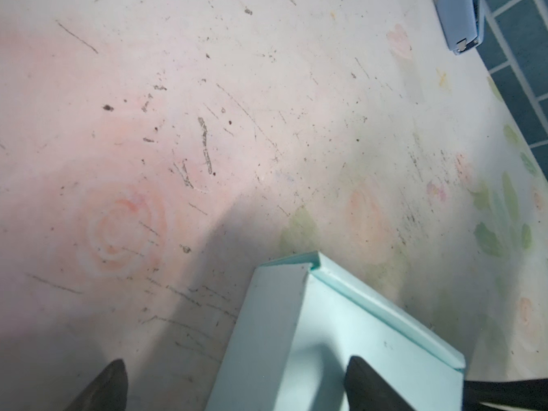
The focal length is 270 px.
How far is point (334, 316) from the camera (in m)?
0.10
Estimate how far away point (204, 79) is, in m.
0.14
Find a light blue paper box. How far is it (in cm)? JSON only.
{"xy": [313, 316], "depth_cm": 9.8}
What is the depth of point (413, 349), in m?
0.12
